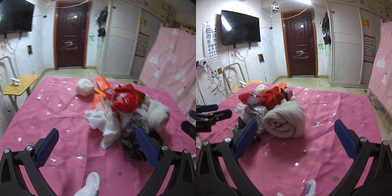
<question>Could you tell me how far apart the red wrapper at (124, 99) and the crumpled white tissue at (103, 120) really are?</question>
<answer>about 5.5 cm</answer>
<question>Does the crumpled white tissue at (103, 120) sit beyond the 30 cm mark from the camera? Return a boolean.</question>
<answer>false</answer>
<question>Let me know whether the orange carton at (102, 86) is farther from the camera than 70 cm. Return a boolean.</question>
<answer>false</answer>
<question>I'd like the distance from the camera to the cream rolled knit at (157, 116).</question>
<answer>about 15.6 cm</answer>
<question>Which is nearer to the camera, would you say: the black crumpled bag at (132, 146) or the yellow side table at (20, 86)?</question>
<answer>the black crumpled bag</answer>
